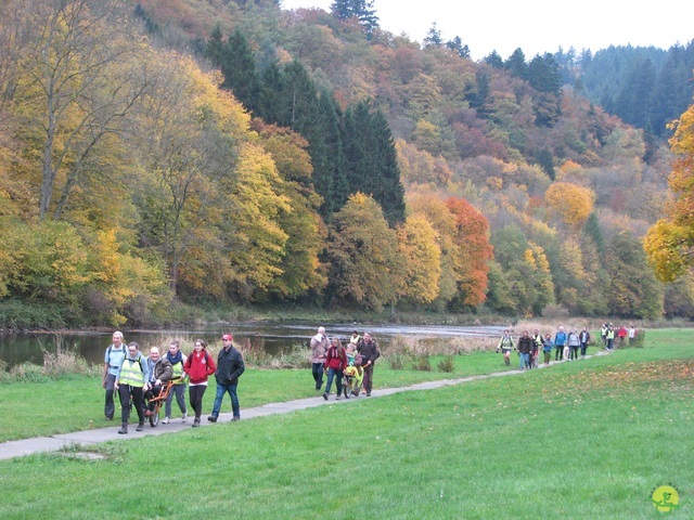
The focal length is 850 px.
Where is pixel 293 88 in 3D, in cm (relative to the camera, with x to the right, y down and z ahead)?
(-494, -1582, 7788)

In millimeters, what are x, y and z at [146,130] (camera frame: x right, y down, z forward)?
(-12126, -7854, 51281)

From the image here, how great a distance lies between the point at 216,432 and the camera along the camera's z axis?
16000 millimetres

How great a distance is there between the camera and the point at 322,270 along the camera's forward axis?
75.1 m

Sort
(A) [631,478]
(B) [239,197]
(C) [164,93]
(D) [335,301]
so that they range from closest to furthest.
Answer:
1. (A) [631,478]
2. (C) [164,93]
3. (B) [239,197]
4. (D) [335,301]

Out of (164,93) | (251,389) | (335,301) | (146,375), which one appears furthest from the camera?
(335,301)

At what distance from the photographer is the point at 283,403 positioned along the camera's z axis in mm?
21969

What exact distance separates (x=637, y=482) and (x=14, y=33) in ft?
135

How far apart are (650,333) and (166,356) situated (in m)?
67.1

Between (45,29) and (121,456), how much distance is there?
35.6m

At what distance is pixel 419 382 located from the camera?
28.7 m

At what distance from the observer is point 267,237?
6650cm

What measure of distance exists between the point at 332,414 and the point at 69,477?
8374 millimetres

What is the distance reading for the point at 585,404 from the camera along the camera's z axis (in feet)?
56.5

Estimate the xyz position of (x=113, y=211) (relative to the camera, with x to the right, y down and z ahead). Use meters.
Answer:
(-13.71, -2.83, 49.66)

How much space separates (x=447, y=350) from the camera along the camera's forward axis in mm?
45875

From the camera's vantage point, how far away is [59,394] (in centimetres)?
2120

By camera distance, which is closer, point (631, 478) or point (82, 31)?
point (631, 478)

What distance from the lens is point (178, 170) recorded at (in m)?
57.9

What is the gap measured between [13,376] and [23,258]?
19628mm

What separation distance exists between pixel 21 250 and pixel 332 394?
921 inches

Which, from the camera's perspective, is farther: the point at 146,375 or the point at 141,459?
the point at 146,375
